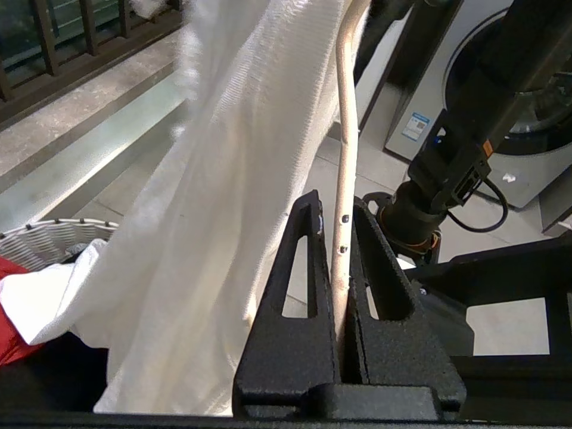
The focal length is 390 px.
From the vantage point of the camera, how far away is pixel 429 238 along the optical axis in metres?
0.613

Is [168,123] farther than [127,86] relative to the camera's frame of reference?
Yes

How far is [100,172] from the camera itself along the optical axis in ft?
3.612

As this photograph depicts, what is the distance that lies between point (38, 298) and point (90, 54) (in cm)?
72.7

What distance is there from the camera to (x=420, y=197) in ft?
1.817

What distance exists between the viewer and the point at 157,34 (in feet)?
3.839

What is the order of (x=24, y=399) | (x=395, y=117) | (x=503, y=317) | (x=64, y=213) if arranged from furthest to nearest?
(x=395, y=117) → (x=503, y=317) → (x=64, y=213) → (x=24, y=399)

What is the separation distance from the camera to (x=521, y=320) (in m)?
1.224

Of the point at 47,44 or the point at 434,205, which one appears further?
the point at 47,44

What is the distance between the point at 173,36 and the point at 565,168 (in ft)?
4.842

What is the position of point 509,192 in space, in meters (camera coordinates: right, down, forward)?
(0.855, -0.086, 1.460)

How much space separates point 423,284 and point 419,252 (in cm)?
35.2

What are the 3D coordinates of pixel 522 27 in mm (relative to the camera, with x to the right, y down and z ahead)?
(215, -171, 347)

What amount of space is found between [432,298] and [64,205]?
1.011m

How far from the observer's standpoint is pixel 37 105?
2.901 feet

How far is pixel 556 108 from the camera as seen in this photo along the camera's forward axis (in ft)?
3.953

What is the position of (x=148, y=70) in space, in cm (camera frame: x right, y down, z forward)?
(-39.2, -40.9, 110.1)

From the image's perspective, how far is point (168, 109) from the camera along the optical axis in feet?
4.291

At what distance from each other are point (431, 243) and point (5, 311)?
2.002 ft

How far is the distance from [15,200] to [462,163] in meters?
0.910

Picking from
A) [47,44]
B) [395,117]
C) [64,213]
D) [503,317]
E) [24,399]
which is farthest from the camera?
[395,117]

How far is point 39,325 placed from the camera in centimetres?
47.7

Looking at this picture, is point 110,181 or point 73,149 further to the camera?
point 110,181
